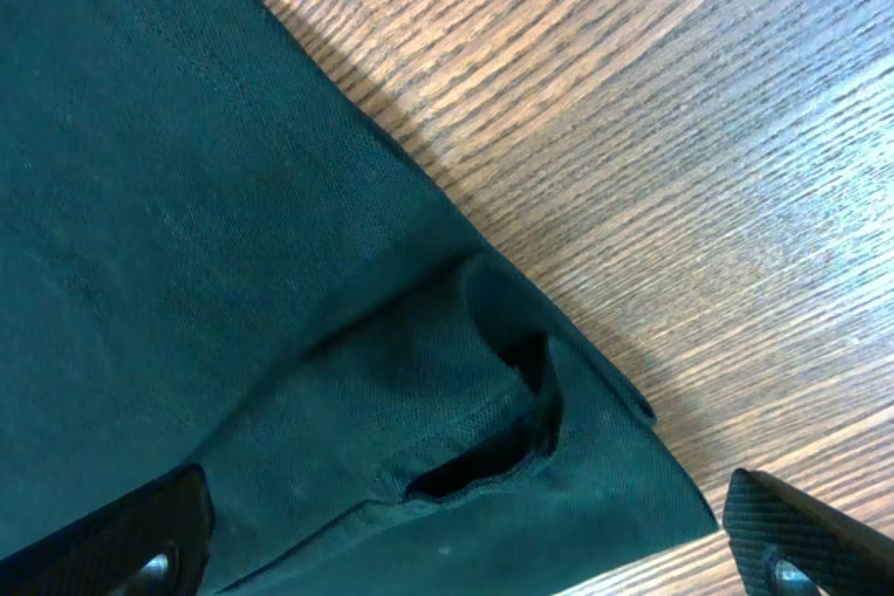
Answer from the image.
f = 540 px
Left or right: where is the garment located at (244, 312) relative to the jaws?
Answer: left
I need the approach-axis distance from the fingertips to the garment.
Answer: about 5.8 cm
